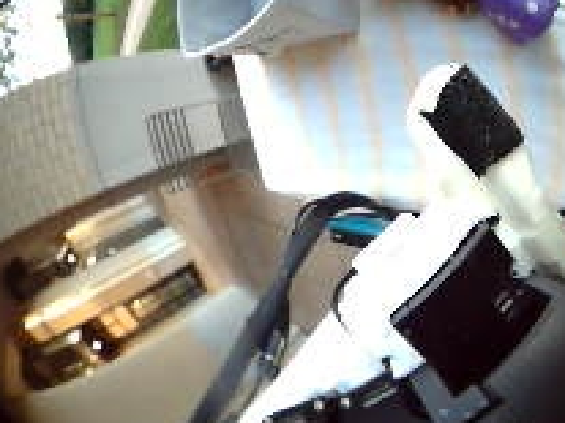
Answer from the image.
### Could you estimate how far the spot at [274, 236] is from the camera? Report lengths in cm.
It's about 221.3 cm away.

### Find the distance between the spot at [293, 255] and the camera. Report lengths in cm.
I'd say 22.8 cm.

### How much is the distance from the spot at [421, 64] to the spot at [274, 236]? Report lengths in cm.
roughly 209.8 cm

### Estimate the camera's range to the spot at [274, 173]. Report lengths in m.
Maybe 0.470 m.

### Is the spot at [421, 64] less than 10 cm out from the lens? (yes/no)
No.

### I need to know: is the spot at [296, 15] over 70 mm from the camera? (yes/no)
Yes.

